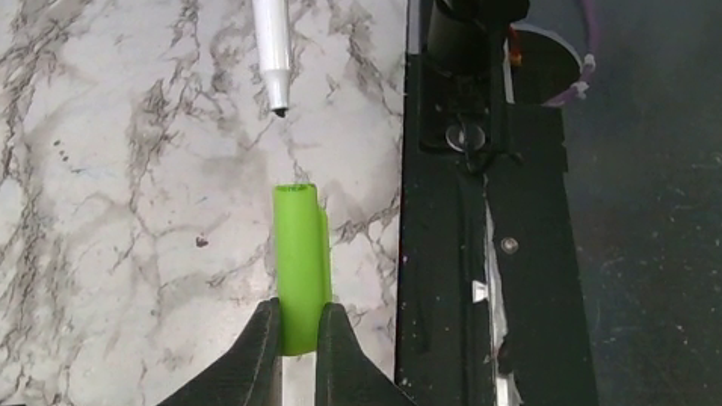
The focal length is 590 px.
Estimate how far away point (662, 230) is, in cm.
42.4
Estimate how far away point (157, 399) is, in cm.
36.3
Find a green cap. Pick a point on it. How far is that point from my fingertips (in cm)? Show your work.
Where the fingertips would meet: at (304, 317), depth ≈ 14.9 cm
Green cap: at (299, 258), depth ≈ 14.3 cm
Forward = object depth - fingertip depth = 14.3 - 14.9 = -0.6 cm
Right of the fingertips ≈ -0.1 cm
Down from the fingertips ≈ -1.5 cm
Distance = √(forward² + right² + down²) = √((-0.6)² + (-0.1)² + (-1.5)²) = 1.6 cm
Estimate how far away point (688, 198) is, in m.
0.438
